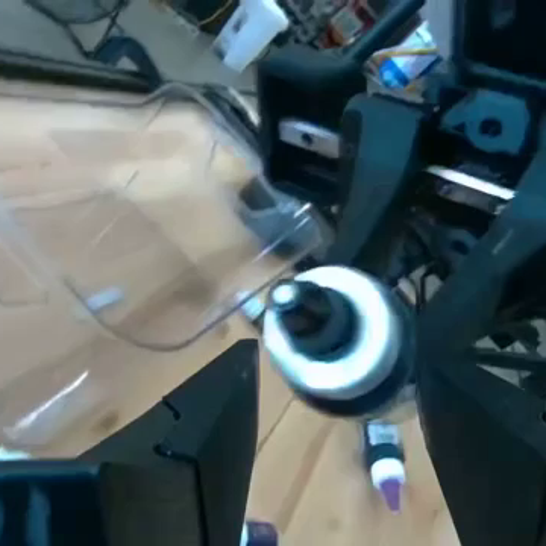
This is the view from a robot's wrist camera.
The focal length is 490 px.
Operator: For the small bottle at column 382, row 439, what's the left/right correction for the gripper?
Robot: It comes to 0.063 meters to the right.
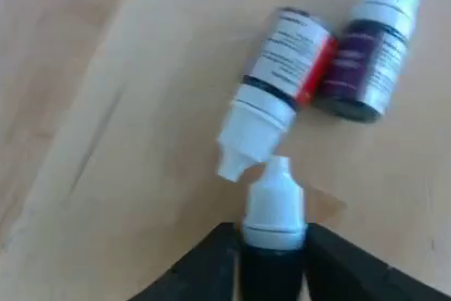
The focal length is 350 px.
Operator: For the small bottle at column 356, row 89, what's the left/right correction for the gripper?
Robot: It comes to 0.018 meters to the right.
